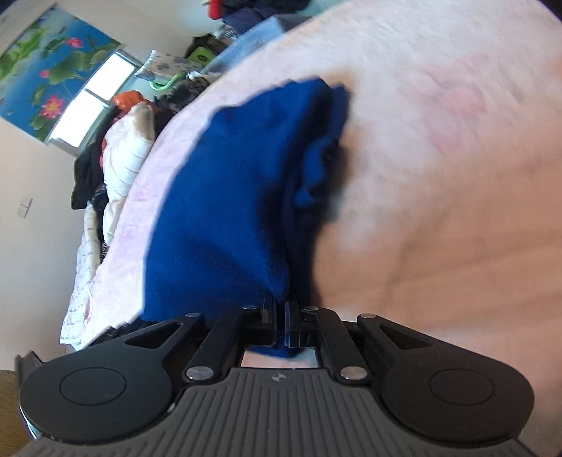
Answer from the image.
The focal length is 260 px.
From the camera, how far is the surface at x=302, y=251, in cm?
Maybe 16.9 centimeters.

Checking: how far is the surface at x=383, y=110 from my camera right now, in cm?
Maybe 17.2 centimeters.

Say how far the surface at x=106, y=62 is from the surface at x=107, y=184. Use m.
Around 1.952 meters, point to point.

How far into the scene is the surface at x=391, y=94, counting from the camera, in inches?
Close to 6.8 inches.

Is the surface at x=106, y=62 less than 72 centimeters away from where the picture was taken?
Nope

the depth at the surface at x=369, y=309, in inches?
Depth: 5.1 inches.

